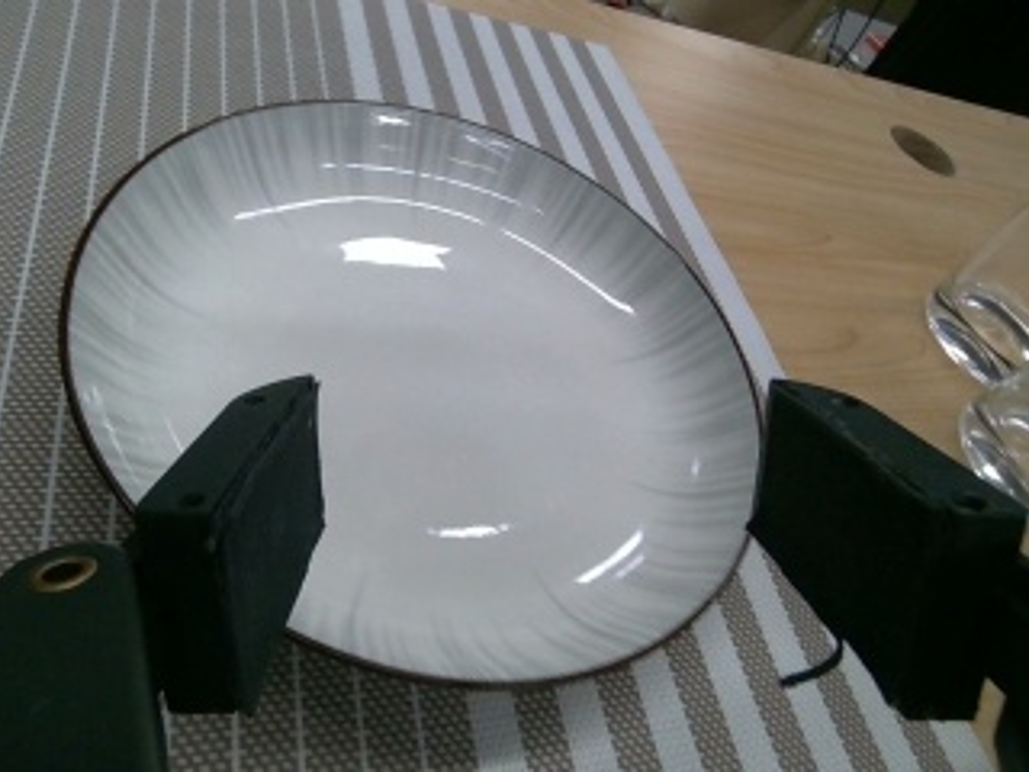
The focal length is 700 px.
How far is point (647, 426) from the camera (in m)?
0.21
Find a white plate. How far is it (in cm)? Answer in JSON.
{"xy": [352, 242], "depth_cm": 22.1}
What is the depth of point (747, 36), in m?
1.95
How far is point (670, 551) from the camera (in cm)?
17.8
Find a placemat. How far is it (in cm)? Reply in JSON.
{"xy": [17, 98], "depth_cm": 22.0}
